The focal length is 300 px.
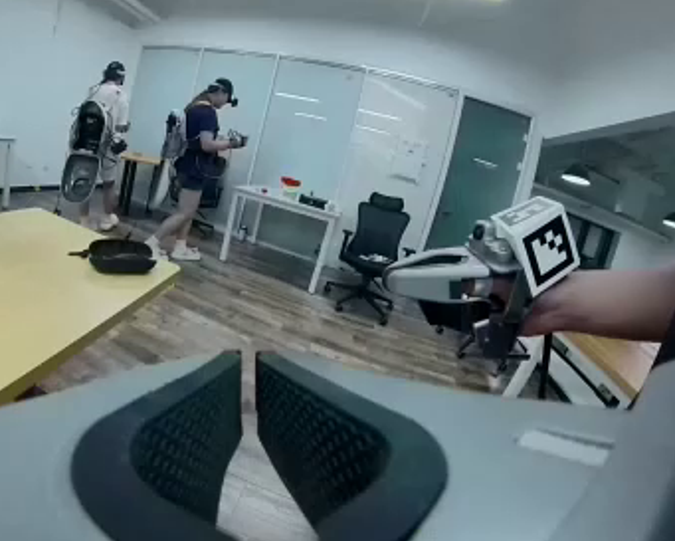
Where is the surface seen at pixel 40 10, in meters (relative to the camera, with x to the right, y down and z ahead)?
(-3.261, -2.950, 1.453)

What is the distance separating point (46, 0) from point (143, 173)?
106.43 inches

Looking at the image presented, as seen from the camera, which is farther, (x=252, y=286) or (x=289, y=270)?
(x=289, y=270)

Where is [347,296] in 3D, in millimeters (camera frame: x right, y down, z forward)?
(92, 235, 2816)

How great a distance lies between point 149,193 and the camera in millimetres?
3384

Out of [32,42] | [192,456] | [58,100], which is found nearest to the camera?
[192,456]

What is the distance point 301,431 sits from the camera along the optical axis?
9.2 cm

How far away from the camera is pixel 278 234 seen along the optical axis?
3686 mm

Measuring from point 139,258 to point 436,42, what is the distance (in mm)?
4066

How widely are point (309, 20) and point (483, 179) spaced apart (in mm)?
2963

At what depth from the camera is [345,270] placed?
12.150 ft

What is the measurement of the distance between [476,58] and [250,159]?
3.15m

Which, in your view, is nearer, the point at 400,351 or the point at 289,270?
the point at 400,351

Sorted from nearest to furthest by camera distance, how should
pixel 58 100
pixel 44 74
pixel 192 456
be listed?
pixel 192 456
pixel 44 74
pixel 58 100

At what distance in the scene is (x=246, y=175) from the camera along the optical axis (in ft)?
11.78

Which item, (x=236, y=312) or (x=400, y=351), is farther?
(x=400, y=351)

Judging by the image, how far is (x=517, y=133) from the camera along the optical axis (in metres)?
3.41

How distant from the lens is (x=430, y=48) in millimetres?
3107

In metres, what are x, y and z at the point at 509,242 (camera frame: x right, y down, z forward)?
(0.177, -0.023, 0.305)

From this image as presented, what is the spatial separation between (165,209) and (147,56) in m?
2.50

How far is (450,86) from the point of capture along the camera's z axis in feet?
10.61

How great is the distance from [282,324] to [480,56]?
3803mm

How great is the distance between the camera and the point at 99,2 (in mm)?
2151
